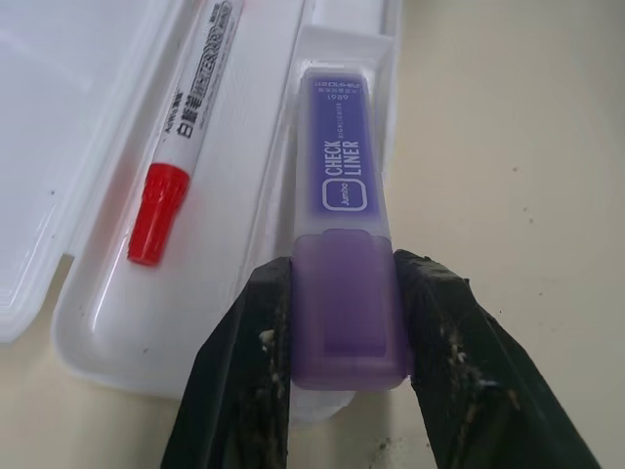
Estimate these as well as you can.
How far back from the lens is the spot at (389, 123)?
Roughly 14.2 centimetres.

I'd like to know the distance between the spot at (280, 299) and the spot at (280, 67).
Roughly 11.7 centimetres.

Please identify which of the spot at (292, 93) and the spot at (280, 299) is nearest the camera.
The spot at (280, 299).

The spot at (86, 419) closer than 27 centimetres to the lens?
Yes.

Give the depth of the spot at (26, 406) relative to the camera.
Roughly 11.4 centimetres.

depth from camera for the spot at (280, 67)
Roughly 15.9 centimetres.

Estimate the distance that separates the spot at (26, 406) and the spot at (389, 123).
Roughly 15.0 centimetres.

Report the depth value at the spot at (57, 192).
Roughly 12.8 centimetres.

